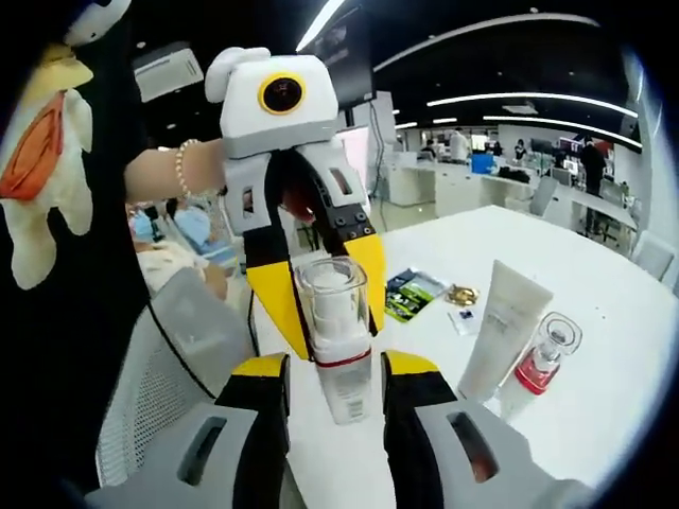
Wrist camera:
Point column 331, row 311 vs the white tube at column 504, row 329, which is nearer the lens? Reply in plain English.
=> I'd say point column 331, row 311.
Depth reading at point column 380, row 395? Reply in plain English.
=> Around 244 mm.
need distance point column 198, row 297 to the white tube at column 504, row 329
Reply in plain English.
=> Roughly 389 mm in a straight line.
farther from camera: point column 401, row 328 or point column 309, row 384? Reply in plain English.
=> Point column 401, row 328 lies farther out.
